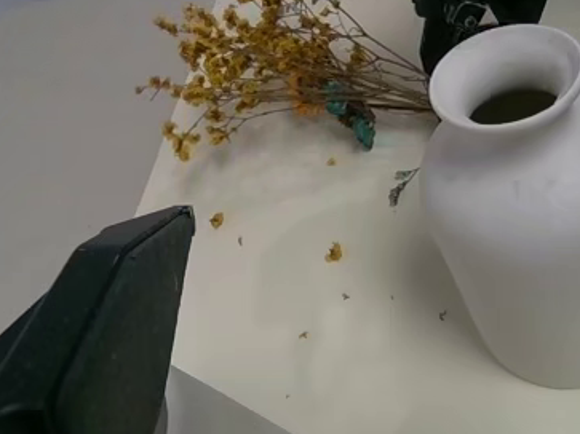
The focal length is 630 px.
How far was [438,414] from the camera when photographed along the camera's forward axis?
266mm

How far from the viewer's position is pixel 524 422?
249 millimetres

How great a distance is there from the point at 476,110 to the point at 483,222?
3.8cm

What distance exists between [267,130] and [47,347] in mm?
379

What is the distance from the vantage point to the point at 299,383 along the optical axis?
30.5 centimetres

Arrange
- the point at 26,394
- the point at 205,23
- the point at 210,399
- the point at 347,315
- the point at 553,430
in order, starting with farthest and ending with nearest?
the point at 205,23 > the point at 347,315 > the point at 553,430 > the point at 210,399 > the point at 26,394

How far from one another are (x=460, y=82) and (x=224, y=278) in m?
0.214

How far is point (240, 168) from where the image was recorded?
1.399 ft

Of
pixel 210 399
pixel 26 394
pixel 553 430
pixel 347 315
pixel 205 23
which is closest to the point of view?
pixel 26 394

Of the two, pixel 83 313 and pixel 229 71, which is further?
pixel 229 71

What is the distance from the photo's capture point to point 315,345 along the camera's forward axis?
12.36 inches

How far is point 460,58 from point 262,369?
19.0cm

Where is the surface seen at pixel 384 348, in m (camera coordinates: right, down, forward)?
(0.045, 0.062, 0.296)

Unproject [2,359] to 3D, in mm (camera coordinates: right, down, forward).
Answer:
(-29, 15, 66)

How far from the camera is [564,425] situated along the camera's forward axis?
0.241m

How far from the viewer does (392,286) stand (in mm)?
315

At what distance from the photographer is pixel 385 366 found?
29.0 cm

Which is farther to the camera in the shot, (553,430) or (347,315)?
(347,315)

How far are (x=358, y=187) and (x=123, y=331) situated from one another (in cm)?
30.1

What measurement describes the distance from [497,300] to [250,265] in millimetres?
182

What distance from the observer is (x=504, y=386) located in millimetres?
260

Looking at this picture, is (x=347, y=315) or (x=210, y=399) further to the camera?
(x=347, y=315)

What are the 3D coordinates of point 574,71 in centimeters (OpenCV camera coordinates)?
(8.2, -4.2, 17.3)
